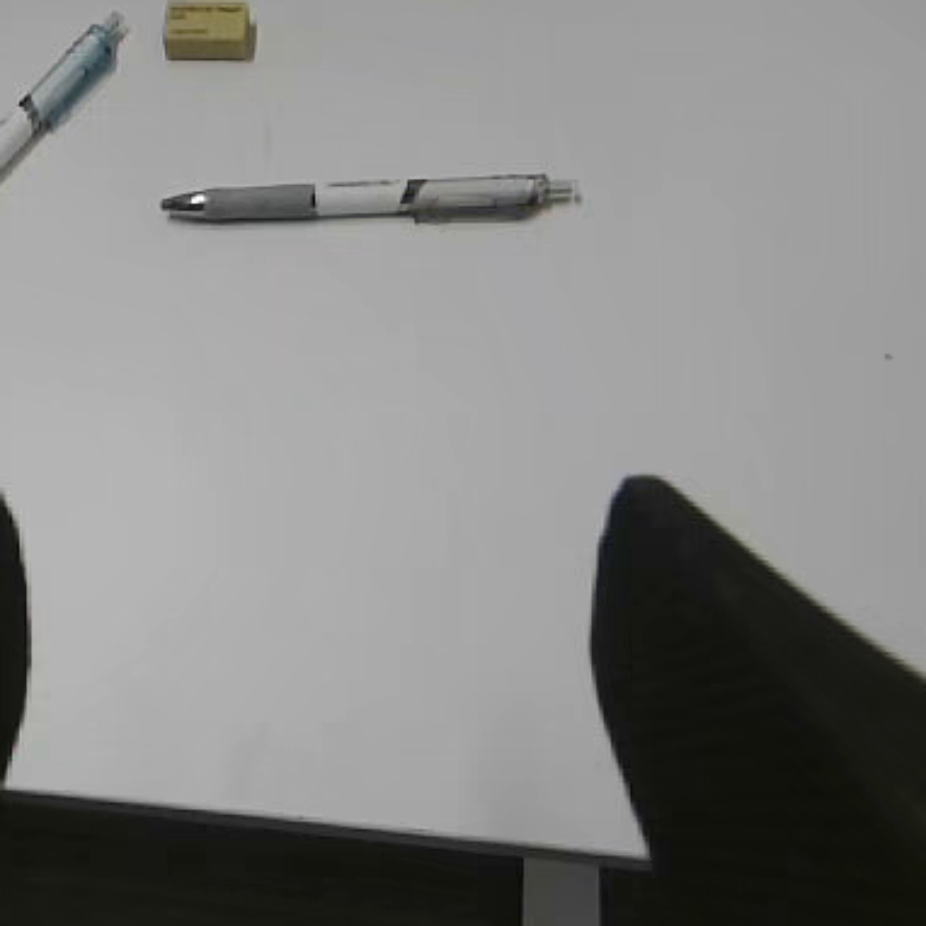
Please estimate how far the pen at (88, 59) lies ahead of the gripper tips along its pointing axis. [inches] 14.0 in.
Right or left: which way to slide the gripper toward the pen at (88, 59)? Left.
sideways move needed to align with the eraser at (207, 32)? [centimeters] 3.4 cm left.
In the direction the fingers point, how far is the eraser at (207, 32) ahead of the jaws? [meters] 0.362 m.
